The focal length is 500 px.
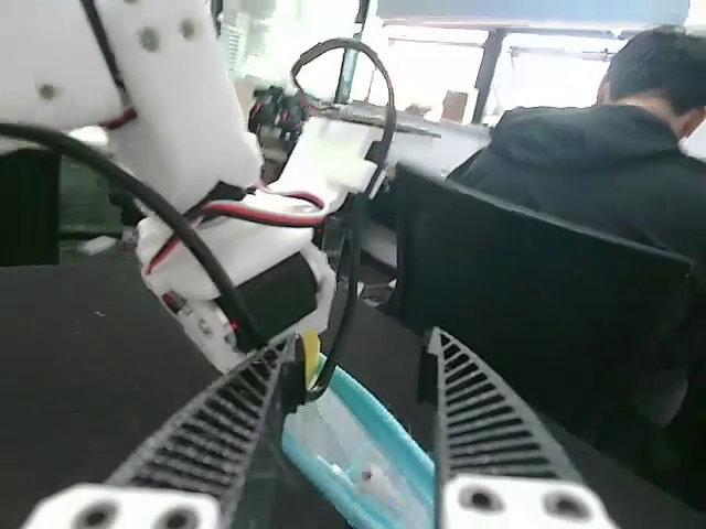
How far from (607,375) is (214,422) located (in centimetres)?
65.2

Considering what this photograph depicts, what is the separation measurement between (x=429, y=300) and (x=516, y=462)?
2.223 feet

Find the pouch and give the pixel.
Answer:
(370, 468)

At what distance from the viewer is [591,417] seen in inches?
26.28

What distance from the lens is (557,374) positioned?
676mm

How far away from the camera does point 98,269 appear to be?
587mm

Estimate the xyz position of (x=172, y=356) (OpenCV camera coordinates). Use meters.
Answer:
(-0.173, 0.084, 0.455)

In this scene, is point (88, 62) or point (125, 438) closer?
point (88, 62)

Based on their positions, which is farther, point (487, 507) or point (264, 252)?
point (264, 252)

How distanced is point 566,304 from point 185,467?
627 millimetres

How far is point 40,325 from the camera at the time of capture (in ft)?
1.506

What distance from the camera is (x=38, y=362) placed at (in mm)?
410

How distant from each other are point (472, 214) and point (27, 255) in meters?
1.250

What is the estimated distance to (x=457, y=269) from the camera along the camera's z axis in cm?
71.8

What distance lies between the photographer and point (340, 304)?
65.9 centimetres

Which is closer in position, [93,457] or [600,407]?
[93,457]

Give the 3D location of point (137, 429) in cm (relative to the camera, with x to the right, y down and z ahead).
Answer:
(-16.3, 12.0, 36.3)

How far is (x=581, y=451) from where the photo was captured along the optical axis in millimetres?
450
